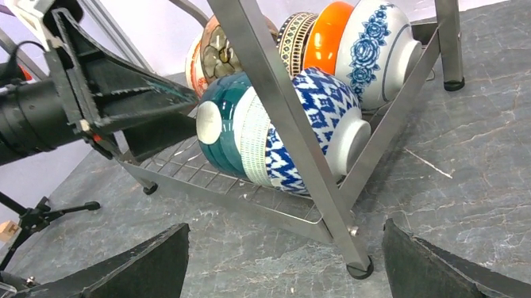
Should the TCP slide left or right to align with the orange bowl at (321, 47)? Pretty sure it's right.
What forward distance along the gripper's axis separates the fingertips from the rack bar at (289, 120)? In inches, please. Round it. The rack bar at (289, 120) is 3 in ahead.
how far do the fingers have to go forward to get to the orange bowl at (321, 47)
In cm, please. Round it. The orange bowl at (321, 47) is 23 cm ahead.
